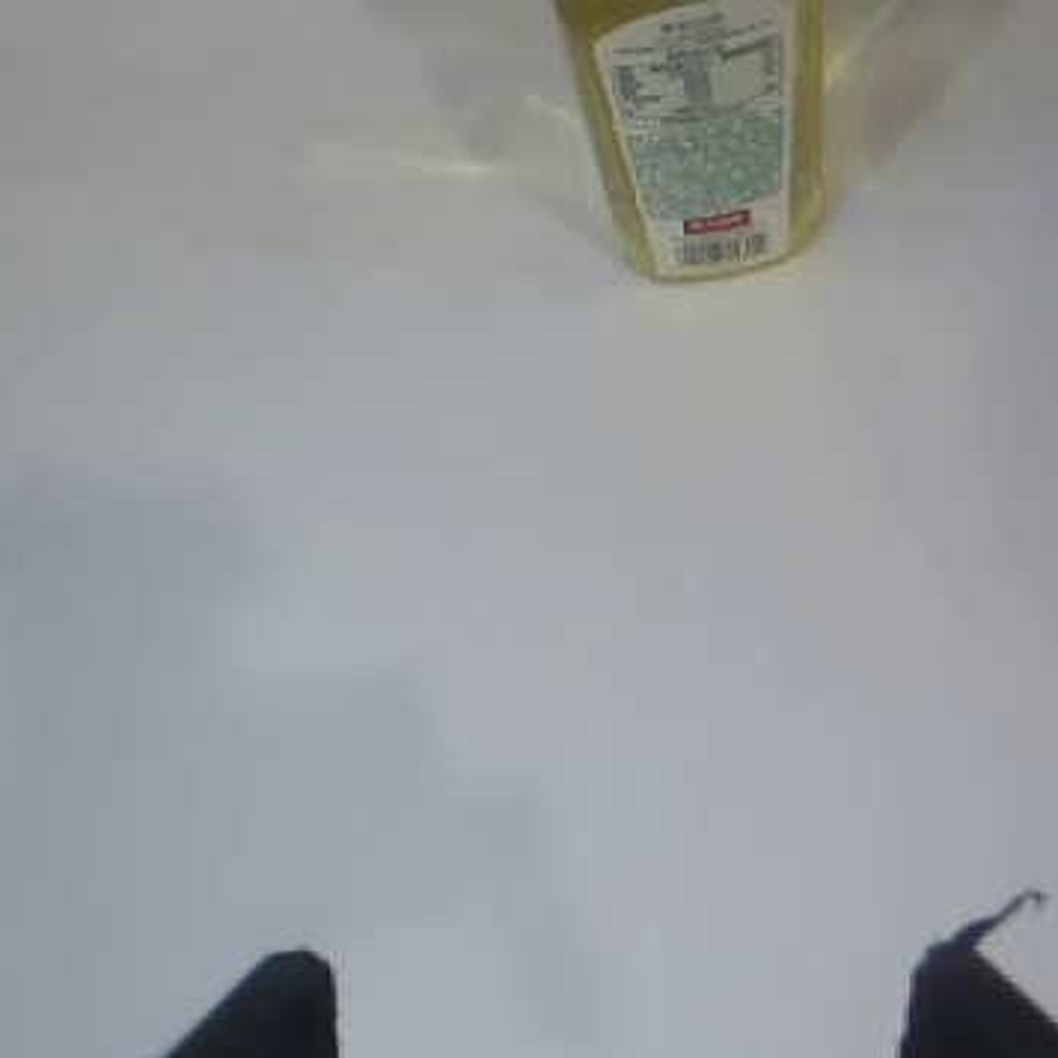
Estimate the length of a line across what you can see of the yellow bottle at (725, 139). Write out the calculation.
True size ≈ 6.0 cm
Edges: (592, 139), (821, 139)
Size in the image = 821 - 592 = 229 px
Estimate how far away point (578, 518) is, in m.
0.418
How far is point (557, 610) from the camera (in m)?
0.414
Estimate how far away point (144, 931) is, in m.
0.413
